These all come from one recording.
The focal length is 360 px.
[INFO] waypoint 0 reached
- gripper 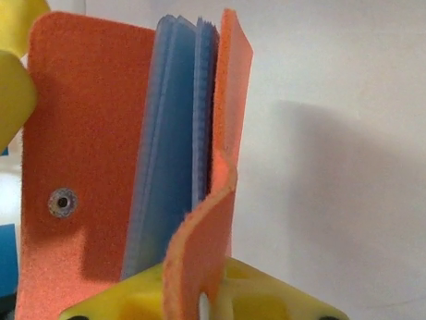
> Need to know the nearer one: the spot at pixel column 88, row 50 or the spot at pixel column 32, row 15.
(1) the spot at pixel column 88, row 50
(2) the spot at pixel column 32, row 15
(1) the spot at pixel column 88, row 50
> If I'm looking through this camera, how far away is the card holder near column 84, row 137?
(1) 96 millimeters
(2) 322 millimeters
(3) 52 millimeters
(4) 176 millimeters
(1) 96 millimeters
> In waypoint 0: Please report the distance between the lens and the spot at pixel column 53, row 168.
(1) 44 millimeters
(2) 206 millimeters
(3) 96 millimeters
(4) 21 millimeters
(3) 96 millimeters
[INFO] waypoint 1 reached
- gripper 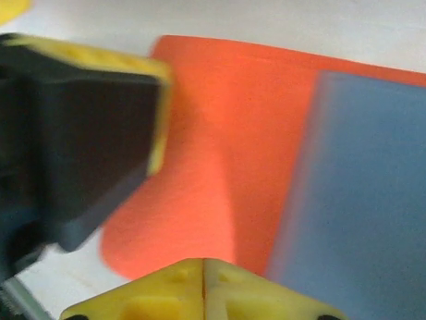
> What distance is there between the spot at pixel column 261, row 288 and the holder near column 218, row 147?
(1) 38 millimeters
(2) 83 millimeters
(2) 83 millimeters
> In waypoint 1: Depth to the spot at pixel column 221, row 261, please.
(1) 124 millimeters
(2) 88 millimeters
(2) 88 millimeters
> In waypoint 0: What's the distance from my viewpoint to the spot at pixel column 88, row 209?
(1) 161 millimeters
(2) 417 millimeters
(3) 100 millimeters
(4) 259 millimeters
(3) 100 millimeters
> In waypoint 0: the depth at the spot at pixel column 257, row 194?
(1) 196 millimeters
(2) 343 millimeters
(1) 196 millimeters
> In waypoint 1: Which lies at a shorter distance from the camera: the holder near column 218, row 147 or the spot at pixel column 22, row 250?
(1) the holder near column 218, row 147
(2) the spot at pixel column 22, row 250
(2) the spot at pixel column 22, row 250
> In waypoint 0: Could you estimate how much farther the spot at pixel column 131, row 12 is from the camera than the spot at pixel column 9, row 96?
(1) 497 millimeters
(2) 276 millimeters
(2) 276 millimeters
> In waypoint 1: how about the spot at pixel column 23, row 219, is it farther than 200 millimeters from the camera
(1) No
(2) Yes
(1) No
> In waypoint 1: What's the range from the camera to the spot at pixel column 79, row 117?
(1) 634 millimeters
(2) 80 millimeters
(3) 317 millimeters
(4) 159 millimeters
(2) 80 millimeters
